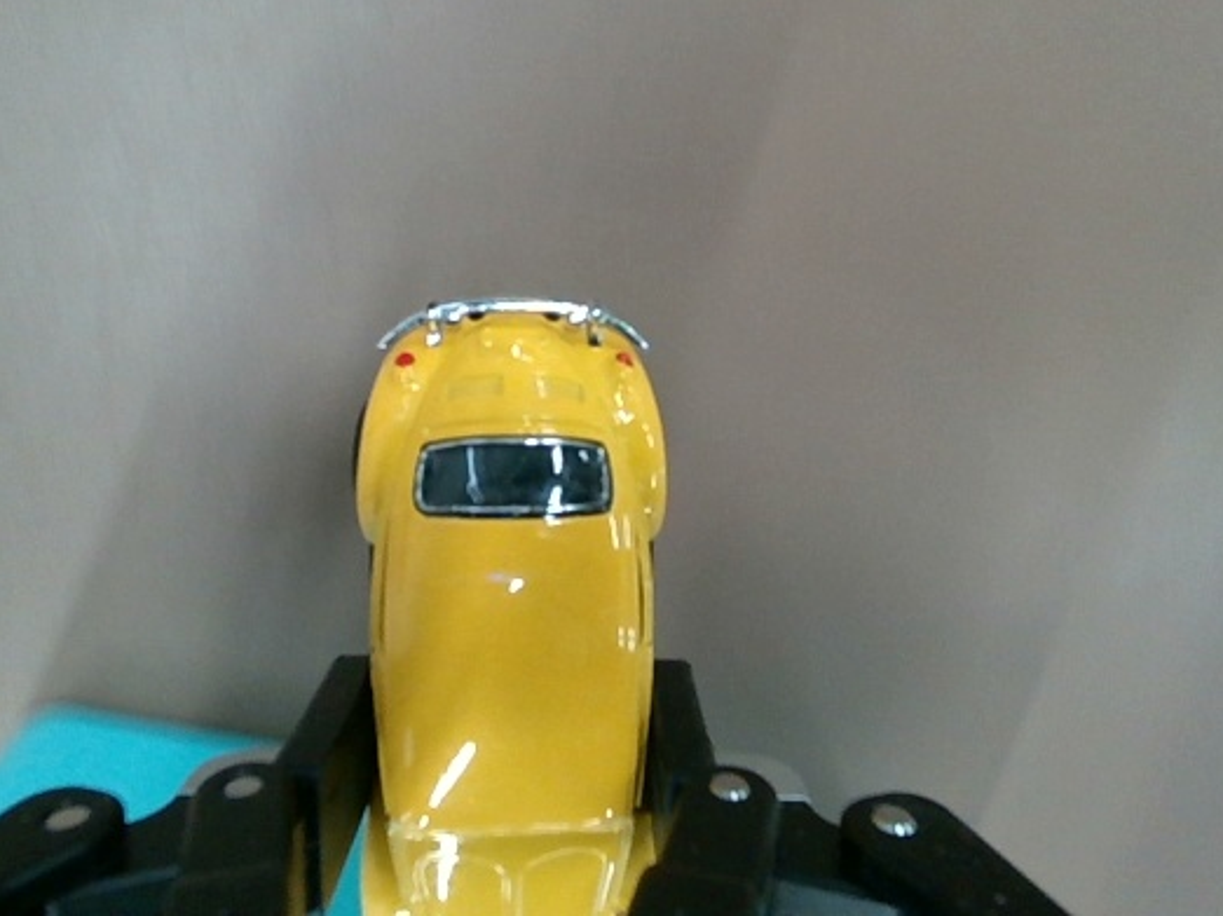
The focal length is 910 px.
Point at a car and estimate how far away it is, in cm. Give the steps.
Pixel: (509, 436)
Edges: (371, 606), (652, 606)
Apparent span = 652 - 371 = 281 px
True span ~ 4.1 cm
Distance = focal length * true span / apparent span = 910 * 4.1 / 281 = 13.3 cm
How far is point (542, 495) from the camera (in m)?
0.13
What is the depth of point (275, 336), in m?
0.26
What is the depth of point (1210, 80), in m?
0.32
